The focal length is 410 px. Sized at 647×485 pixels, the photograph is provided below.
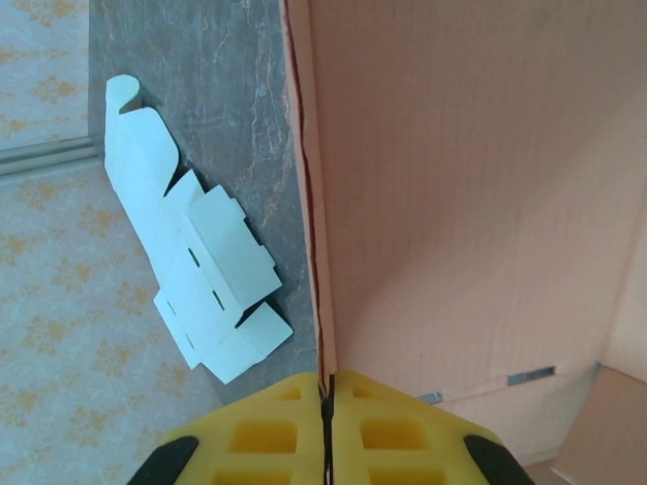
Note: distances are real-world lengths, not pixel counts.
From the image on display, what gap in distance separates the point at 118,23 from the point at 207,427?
436 millimetres

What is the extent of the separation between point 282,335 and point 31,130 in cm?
52.5

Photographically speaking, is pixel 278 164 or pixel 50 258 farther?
pixel 50 258

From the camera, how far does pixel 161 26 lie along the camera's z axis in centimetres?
31.9

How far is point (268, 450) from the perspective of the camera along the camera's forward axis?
0.235ft

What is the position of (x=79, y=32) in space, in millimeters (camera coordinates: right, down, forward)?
(-285, -245, 469)

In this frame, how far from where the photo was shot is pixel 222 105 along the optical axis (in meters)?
0.29

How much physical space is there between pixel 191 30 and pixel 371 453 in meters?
0.31

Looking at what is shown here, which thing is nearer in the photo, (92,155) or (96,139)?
(96,139)

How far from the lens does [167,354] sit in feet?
2.13

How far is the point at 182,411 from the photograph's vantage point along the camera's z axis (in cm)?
63.1

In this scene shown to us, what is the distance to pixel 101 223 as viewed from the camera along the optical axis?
0.67m

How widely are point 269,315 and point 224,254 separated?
0.205 ft

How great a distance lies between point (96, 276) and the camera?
63.7 cm

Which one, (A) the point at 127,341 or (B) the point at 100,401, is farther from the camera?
(A) the point at 127,341

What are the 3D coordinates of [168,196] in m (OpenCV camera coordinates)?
(-0.143, -0.042, 0.375)

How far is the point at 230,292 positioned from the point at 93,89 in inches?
15.24

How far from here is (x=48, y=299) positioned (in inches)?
23.48

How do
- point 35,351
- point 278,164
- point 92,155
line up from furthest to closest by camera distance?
1. point 92,155
2. point 35,351
3. point 278,164

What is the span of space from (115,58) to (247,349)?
1.087 ft

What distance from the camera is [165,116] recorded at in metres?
0.38

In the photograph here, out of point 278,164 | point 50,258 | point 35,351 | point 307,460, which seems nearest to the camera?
point 307,460

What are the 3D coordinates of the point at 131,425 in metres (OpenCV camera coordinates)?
(-0.281, 0.268, 0.593)
